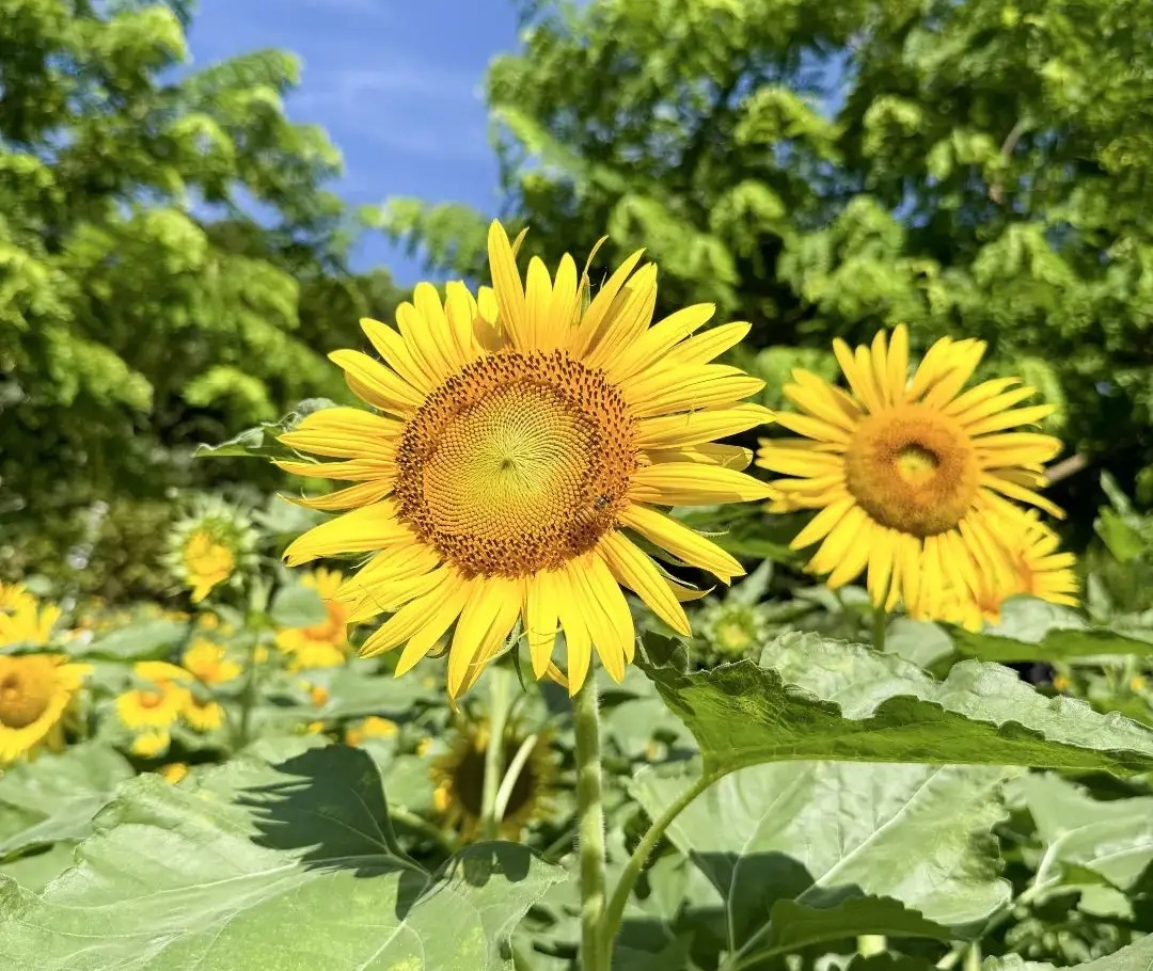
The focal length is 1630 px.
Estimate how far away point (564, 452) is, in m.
0.654
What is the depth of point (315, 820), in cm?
68.0
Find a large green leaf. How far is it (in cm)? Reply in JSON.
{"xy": [840, 848], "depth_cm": 71.9}
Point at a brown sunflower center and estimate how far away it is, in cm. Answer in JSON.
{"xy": [516, 463], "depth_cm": 66.2}
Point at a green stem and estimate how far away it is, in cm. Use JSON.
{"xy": [645, 854], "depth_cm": 61.4}
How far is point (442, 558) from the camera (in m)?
0.644
